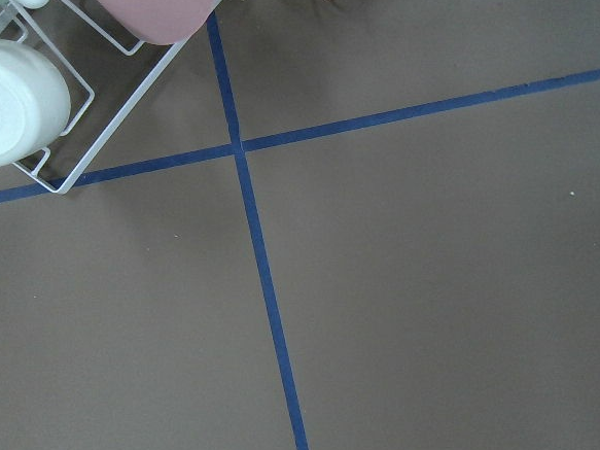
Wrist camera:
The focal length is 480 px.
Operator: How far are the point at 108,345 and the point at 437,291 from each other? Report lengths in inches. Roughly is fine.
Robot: 11
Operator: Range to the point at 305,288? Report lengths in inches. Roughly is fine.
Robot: 16
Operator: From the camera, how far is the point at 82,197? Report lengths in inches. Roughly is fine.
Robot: 16
